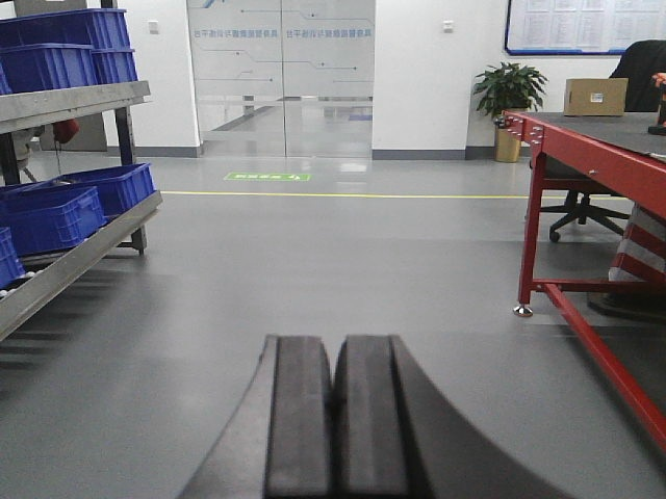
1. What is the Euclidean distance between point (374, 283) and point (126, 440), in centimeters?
Roughly 128.2 centimeters
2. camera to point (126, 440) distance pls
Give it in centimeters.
Roughly 145.0 centimeters
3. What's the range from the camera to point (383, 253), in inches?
Roughly 109.8 inches
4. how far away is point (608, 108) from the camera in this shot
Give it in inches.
Roughly 86.2 inches
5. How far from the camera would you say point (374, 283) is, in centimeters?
Roughly 241.5 centimeters
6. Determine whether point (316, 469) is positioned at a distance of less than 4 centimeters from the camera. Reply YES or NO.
NO
